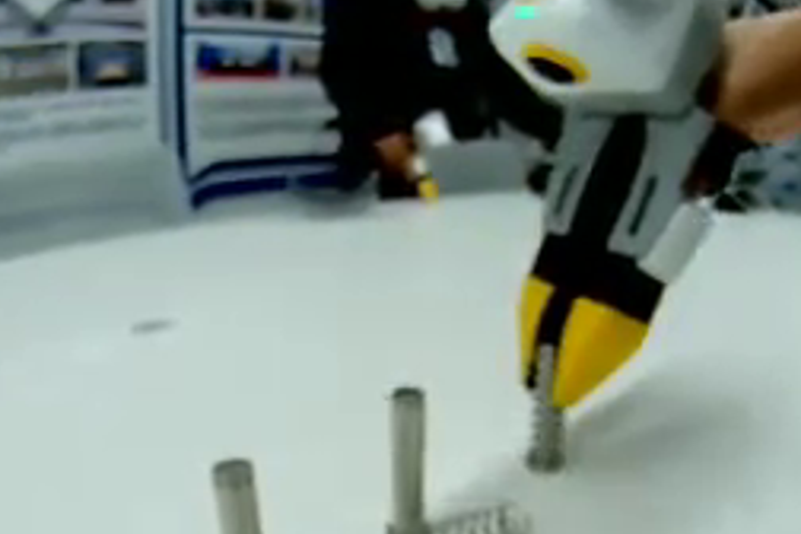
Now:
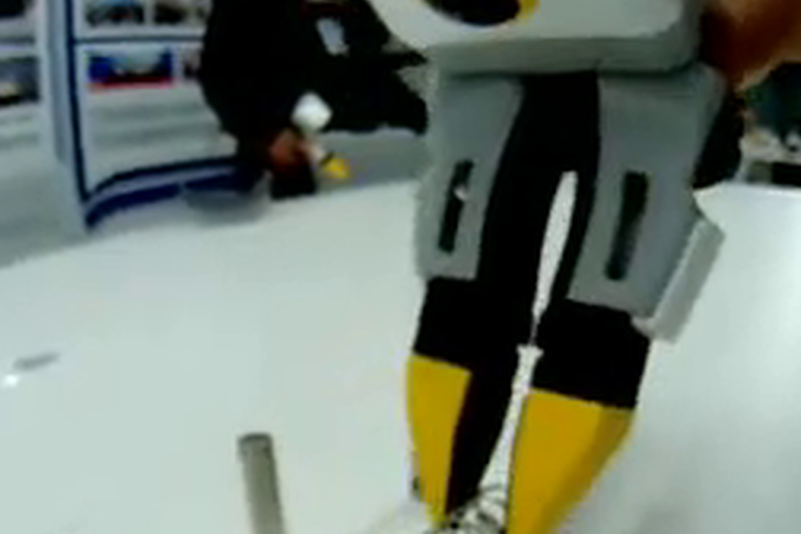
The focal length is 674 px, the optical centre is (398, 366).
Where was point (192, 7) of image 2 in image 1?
[301, 5]
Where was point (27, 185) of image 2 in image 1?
[131, 166]
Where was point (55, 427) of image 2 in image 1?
[179, 384]
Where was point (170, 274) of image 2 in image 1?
[280, 259]
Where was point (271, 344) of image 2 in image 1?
[386, 328]
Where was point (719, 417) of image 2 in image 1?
out of view
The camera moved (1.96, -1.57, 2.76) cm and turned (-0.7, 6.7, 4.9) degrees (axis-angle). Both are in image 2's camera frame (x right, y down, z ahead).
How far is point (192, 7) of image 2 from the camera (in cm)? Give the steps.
In image 1: (301, 5)
Lens distortion: too large to triangulate
Estimated depth ≈ 225.9 cm
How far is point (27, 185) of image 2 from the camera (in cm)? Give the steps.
In image 1: (131, 166)
Lens distortion: too large to triangulate
Estimated depth ≈ 103.8 cm
